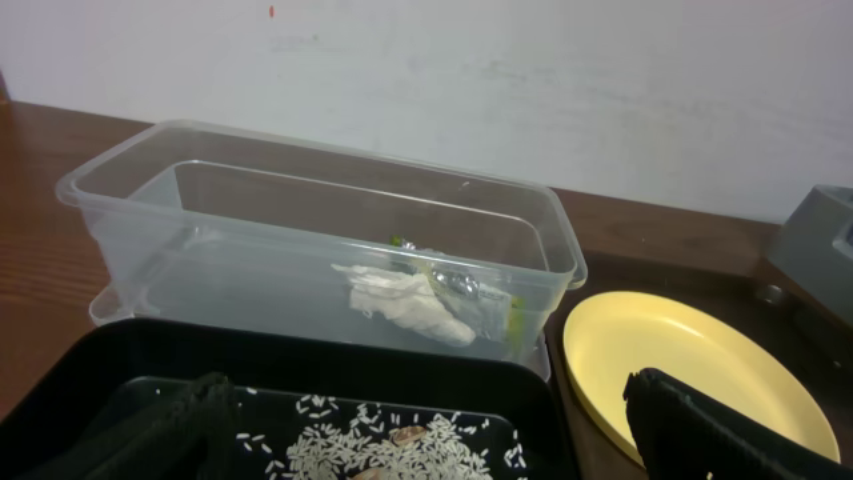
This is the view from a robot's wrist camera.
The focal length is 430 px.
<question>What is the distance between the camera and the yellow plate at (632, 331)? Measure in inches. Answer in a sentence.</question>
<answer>From where the picture was taken, the yellow plate is about 14.5 in away.</answer>
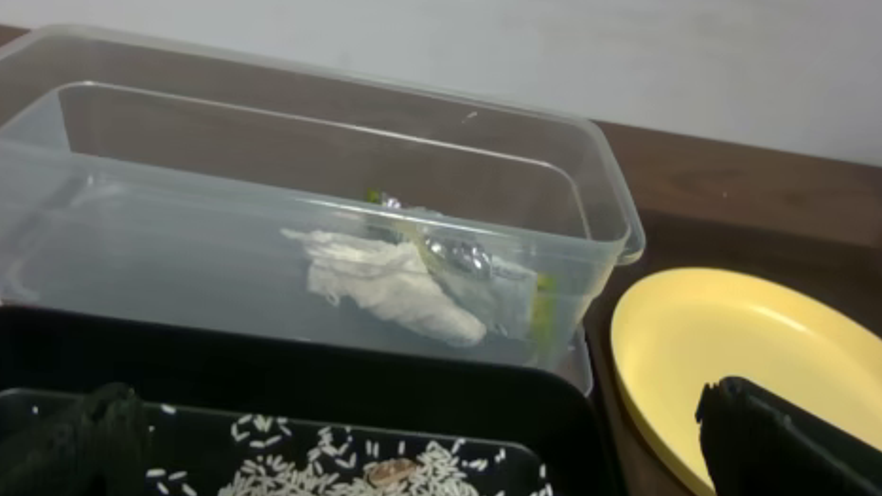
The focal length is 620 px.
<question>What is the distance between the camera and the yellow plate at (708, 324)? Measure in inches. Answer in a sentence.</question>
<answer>From where the picture was taken, the yellow plate is about 14.5 in away.</answer>
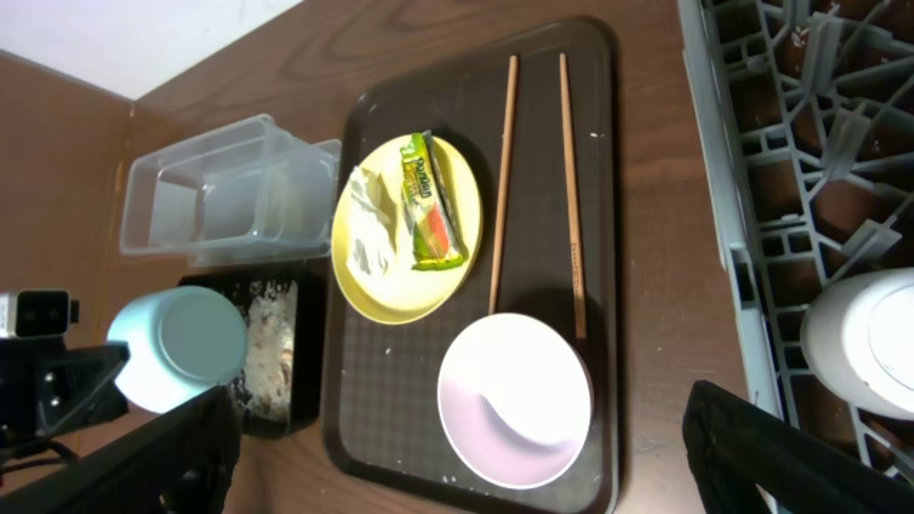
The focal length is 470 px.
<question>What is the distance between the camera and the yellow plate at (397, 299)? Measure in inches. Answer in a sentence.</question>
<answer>From where the picture was taken, the yellow plate is about 17.9 in away.</answer>
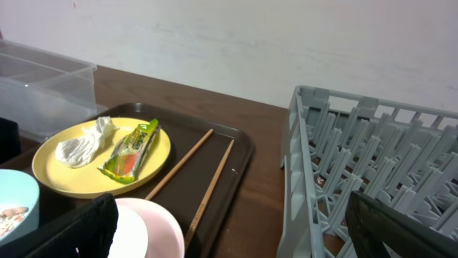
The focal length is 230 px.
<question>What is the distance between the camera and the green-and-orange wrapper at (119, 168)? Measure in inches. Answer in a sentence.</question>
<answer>From where the picture was taken, the green-and-orange wrapper is about 13.0 in away.</answer>
